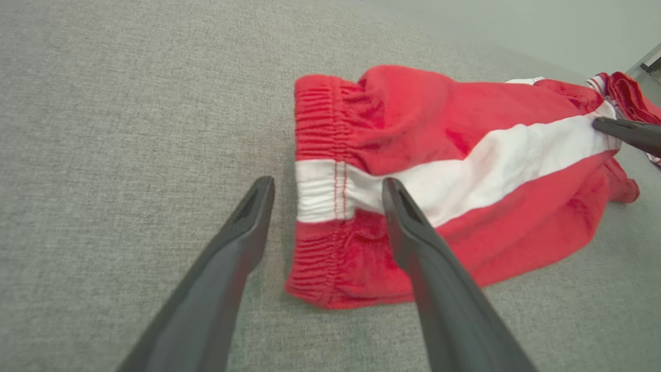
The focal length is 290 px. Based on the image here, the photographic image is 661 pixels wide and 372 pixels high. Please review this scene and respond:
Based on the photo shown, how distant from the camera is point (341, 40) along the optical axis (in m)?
0.24

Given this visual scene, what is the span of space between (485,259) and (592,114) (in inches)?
7.80

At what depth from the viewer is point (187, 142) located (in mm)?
140

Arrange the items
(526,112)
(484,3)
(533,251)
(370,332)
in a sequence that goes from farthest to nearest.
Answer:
1. (484,3)
2. (526,112)
3. (533,251)
4. (370,332)

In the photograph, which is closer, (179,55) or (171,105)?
(171,105)

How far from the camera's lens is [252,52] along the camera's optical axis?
0.19 m

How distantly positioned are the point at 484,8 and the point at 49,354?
90.0cm

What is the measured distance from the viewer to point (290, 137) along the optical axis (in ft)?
0.53

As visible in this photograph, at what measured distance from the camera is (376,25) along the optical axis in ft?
0.96

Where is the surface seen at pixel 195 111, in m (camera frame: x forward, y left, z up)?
(0.151, 0.075, 0.041)

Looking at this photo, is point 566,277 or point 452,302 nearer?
point 452,302

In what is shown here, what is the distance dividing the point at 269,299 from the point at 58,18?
0.21 m

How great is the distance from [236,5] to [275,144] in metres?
0.15

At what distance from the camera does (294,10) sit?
251 mm

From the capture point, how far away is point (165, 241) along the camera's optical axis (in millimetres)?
115

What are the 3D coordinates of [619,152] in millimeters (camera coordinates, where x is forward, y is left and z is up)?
(318, -331, 37)

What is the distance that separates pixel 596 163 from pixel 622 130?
4.4cm

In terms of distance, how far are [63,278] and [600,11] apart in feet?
3.74

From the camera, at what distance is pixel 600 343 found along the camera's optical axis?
0.560 feet

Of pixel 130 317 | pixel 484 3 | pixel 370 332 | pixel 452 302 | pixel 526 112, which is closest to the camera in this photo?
pixel 452 302

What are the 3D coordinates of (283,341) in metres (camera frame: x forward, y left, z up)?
(0.114, 0.019, -0.062)

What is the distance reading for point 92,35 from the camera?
0.517 feet

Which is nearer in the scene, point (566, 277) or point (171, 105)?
point (171, 105)
